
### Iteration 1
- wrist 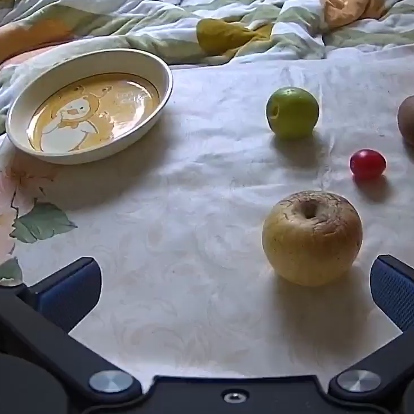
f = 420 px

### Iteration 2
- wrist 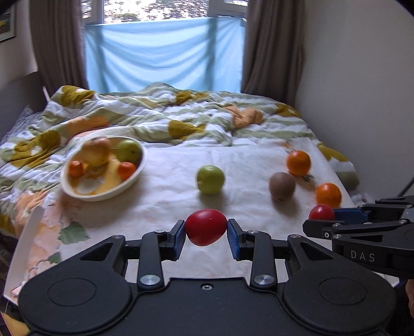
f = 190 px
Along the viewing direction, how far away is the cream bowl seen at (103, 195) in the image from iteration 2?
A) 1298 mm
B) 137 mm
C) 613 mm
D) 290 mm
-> D)
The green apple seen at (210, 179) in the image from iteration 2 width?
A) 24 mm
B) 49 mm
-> B)
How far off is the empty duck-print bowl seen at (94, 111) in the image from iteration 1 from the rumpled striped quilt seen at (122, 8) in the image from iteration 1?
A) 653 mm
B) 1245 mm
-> A)
